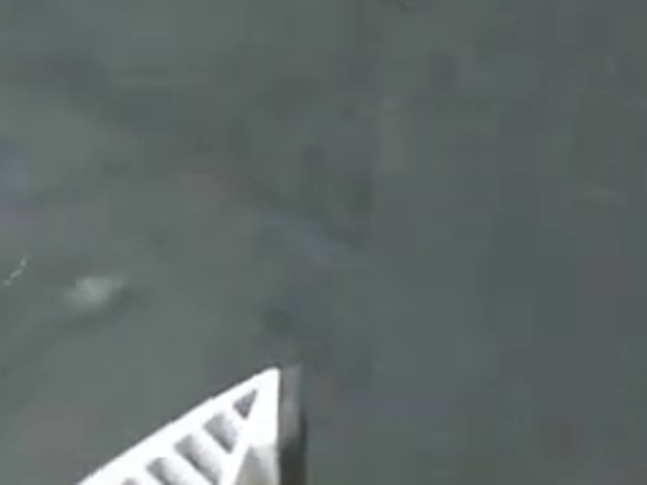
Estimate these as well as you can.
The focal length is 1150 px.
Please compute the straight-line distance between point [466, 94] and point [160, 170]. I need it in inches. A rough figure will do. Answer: I get 3 inches.
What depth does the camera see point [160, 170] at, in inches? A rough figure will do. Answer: Estimated at 9 inches.
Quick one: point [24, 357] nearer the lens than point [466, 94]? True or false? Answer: true
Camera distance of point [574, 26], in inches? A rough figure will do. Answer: The depth is 10 inches.
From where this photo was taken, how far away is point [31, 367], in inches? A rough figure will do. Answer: Estimated at 8 inches.
